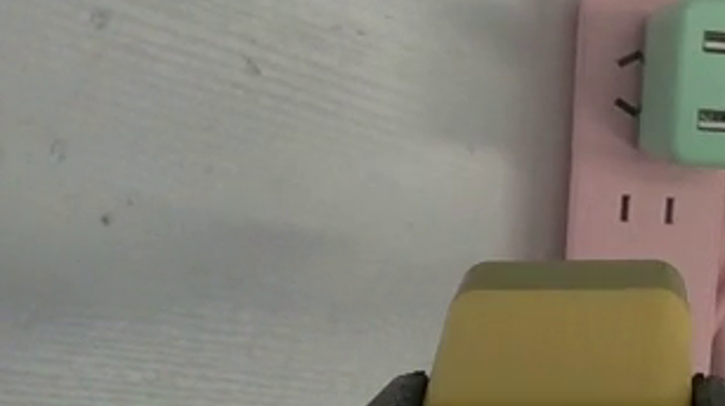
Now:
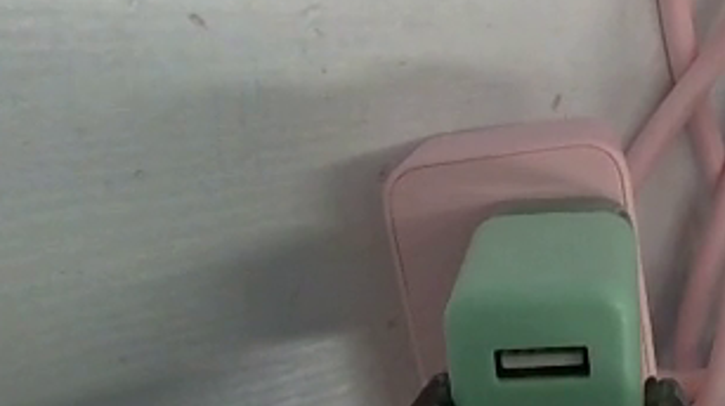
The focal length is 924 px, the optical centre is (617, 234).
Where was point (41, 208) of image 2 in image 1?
[358, 225]
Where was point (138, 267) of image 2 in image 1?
[390, 277]
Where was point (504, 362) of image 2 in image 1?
moved
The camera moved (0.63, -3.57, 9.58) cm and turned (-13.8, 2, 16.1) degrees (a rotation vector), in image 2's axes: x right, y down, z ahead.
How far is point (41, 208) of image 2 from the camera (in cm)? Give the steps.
Same point in image 1: (358, 225)
Lens distortion: too large to triangulate
Depth: about 14.3 cm
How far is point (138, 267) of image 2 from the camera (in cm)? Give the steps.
Same point in image 1: (390, 277)
Lens distortion: small
Without the rotation = (390, 277) rotated by (13.8, -2, -16.1) degrees = (343, 122)
Disparity in x = 343 - 138 = 205 px
Pixels from centre = 343 - 617 = -274 px
Depth = (focal length * move right - pixels from centre * move ahead) / disparity = (924 * 0.63 - (-274) * 9.58) / 205 = (582.12 - (-2624.92)) / 205 = 3207.04 / 205 = 15.6 cm
